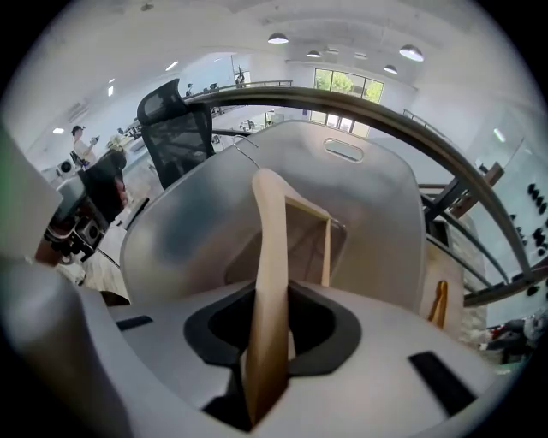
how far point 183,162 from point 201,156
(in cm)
13.2 centimeters or so.

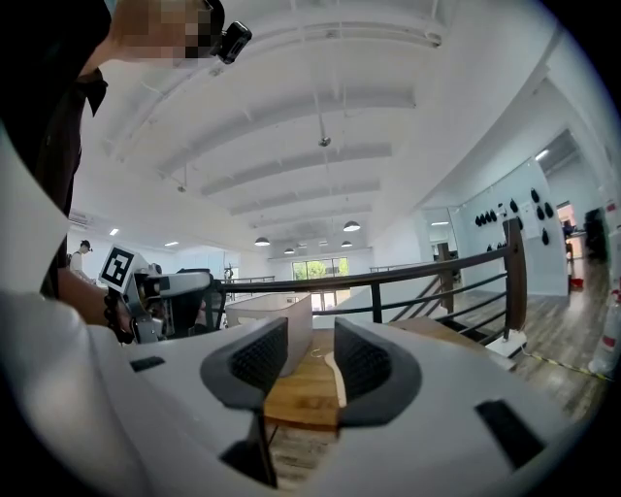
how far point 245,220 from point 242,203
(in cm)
138.8 centimeters or so.

